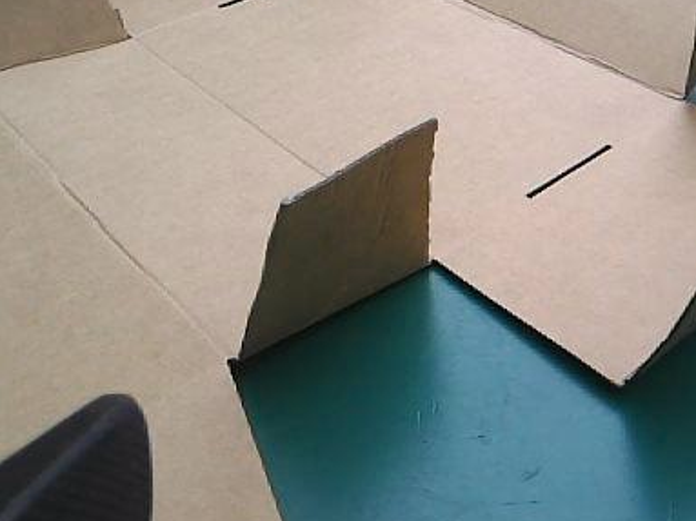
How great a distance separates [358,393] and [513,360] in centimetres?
6.1

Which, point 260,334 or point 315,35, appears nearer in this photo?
point 260,334

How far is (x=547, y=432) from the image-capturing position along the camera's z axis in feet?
1.040

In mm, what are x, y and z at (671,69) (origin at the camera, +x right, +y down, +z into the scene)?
(182, -108, 490)

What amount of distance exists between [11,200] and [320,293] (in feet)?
0.595

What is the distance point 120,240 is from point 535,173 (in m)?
0.196

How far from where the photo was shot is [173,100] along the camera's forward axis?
0.506m

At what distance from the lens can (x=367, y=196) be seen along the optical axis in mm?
327

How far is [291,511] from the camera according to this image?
30.4 centimetres

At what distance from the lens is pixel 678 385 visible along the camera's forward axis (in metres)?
0.327

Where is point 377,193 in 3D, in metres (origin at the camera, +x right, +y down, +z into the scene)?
(0.011, -0.025, 0.330)

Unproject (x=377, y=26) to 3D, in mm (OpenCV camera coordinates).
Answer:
(18, -147, 558)

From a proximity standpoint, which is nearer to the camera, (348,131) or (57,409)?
(57,409)

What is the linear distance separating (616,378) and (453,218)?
0.114 meters

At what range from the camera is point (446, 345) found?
0.352 m

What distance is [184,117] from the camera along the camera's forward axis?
0.494 metres

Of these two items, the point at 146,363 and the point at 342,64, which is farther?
the point at 342,64

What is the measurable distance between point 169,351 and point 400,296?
0.309 ft

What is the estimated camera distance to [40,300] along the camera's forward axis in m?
0.392

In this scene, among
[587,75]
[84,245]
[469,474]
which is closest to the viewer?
[469,474]

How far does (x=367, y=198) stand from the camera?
0.328 m

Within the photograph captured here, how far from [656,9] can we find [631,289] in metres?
0.228

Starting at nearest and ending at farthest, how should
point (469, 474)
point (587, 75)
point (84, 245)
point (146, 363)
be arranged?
point (469, 474) < point (146, 363) < point (84, 245) < point (587, 75)
